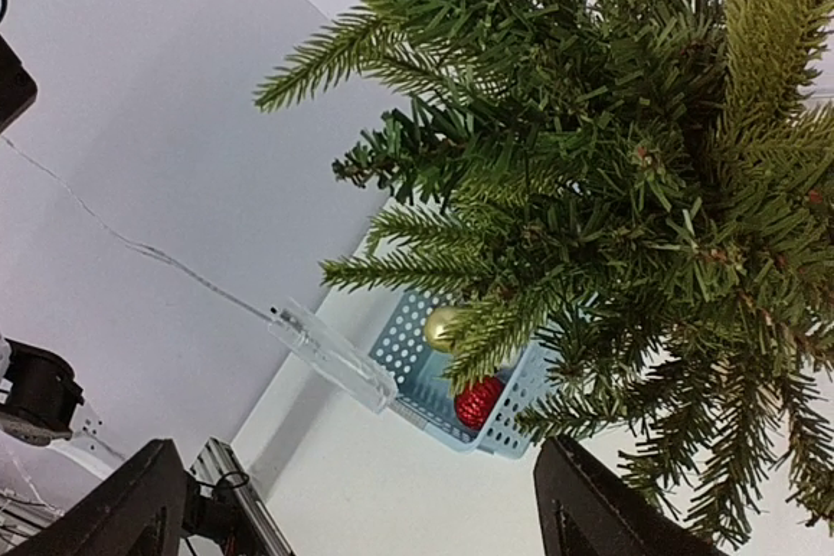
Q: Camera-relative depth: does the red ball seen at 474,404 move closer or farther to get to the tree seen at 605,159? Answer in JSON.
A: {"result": "closer"}
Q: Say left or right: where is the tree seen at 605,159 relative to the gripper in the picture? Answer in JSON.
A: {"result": "right"}
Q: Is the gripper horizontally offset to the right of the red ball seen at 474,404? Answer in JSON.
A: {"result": false}
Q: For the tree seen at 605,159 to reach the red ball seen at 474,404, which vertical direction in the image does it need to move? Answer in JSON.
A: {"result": "down"}
